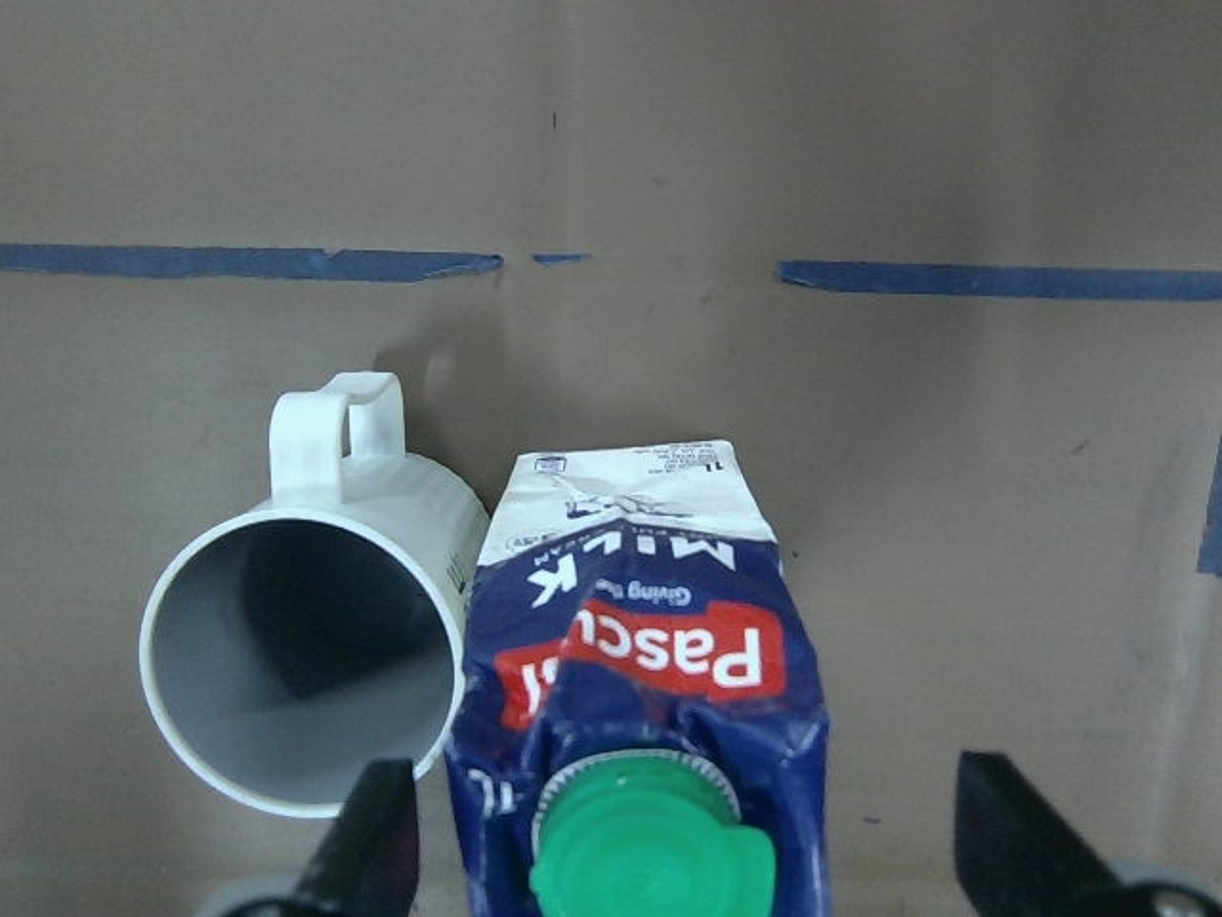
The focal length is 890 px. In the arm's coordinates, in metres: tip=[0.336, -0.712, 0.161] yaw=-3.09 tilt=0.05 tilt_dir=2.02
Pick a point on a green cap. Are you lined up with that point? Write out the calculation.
Green cap: pixel (638, 831)
Where the gripper would land: (680, 780)
Error right in the image ≈ -0.009 m
Error up in the image ≈ 0.012 m (measured in the arm's xy plane; from this camera angle, the point appears below the landing spot)
Image right, in the arm's axes = (cos(yaw), sin(yaw)) = (cos(-3.09), sin(-3.09)) = (-0.999, -0.052)
Image up, in the arm's axes = (-sin(yaw), cos(yaw)) = (0.052, -0.999)
Move = error right × image right + error up × image up = -0.009 × (-0.999, -0.052) + 0.012 × (0.052, -0.999) = (0.010, -0.012) m
New position = tip + move = (0.336, -0.712) + (0.010, -0.012) = (0.346, -0.724) m
Length of the move = √(0.010² + (-0.012)²) = 0.016 m
Lined up (within 0.02 m)? 0.016 < 0.02, so yes
